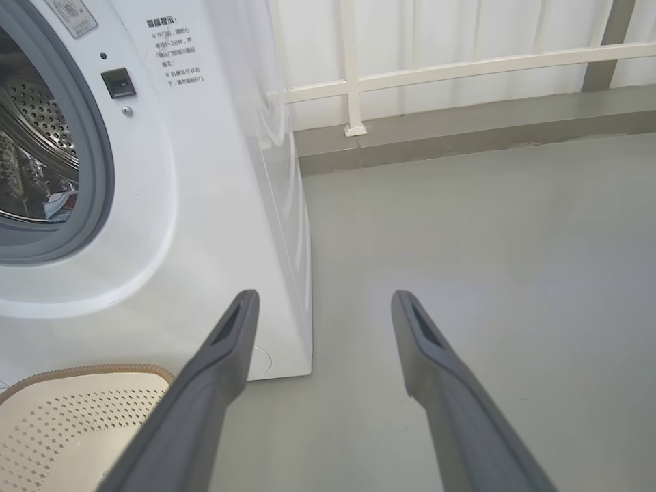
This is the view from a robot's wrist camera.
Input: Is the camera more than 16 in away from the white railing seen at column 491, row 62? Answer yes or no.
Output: yes
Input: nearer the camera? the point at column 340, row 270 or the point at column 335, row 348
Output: the point at column 335, row 348
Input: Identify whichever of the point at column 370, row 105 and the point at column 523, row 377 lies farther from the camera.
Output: the point at column 370, row 105
